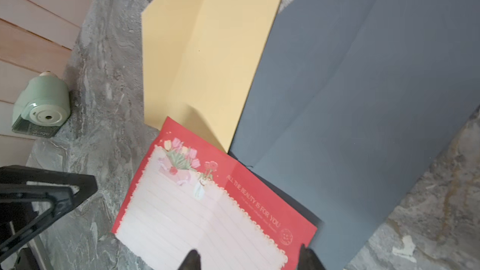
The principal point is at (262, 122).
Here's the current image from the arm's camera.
Express the envelope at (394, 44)'s location in a fingertip-centered frame whose axes match the camera (x right, y down, z forward). Units: metres. Answer: [0.098, -0.100, 0.082]
